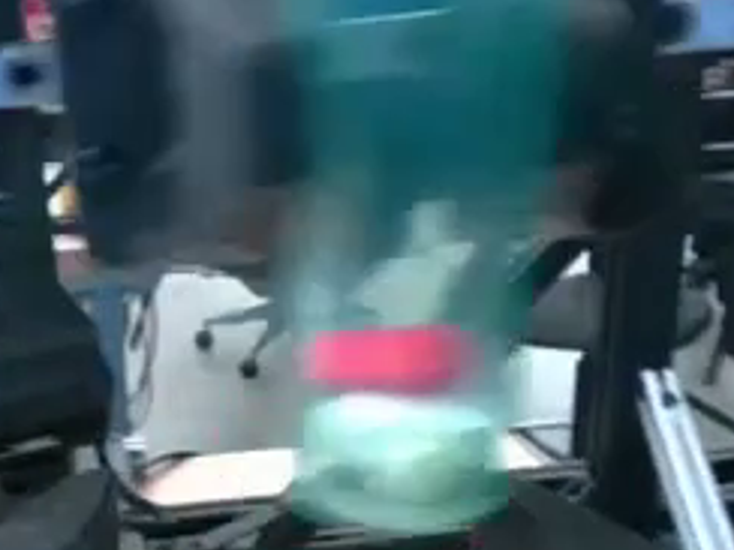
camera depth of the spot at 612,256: 58.4 cm
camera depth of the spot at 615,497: 61.8 cm
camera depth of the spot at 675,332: 59.6 cm
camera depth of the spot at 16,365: 49.1 cm
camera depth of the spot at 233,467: 69.2 cm
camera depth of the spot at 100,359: 51.3 cm
